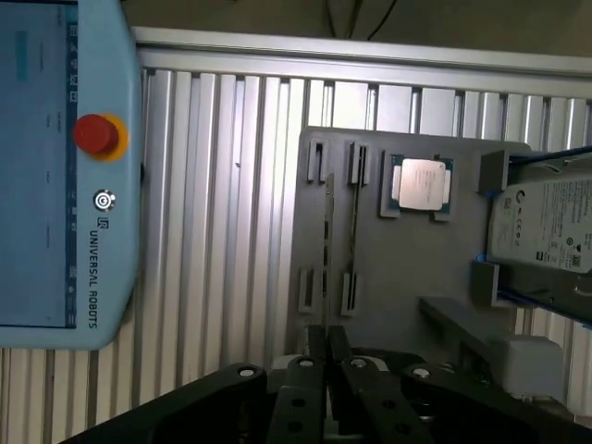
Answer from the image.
**Need depth of the processor at (422, 182) from the camera. Use cm.**
30.8

**Which is more close to camera, the spot at (452, 57) or the spot at (532, 250)?**
spot at (532, 250)

**the depth at the grey fixture at (407, 268)? Use cm.**
32.4

**Please verify whether the lens is less than 20 centimeters from the slatted tabletop at (232, 203).**
No.

